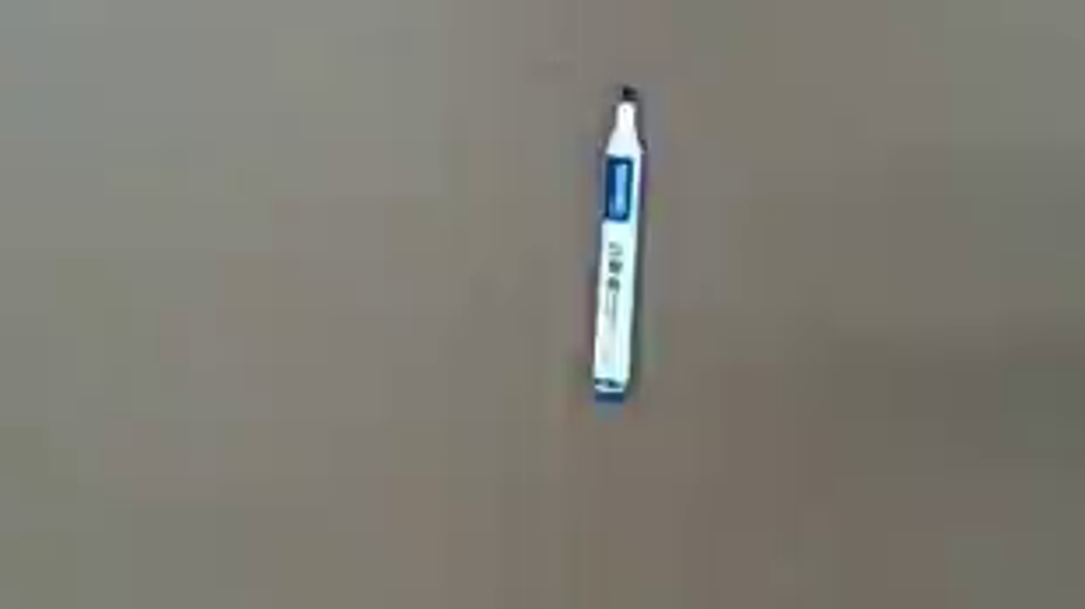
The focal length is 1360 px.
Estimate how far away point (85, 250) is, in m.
0.61
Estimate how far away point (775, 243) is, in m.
0.60
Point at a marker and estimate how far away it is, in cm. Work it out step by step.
Position in the image: (628, 159)
Opposite edges: (610, 400), (627, 89)
Span in pixels = √((627 − 610)² + (400 − 89)²) = 311 px
True span ≈ 13.8 cm
Depth = focal length × true span / span in pixels = 1360 × 13.8 / 311 = 60.3 cm
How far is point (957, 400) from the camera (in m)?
0.60
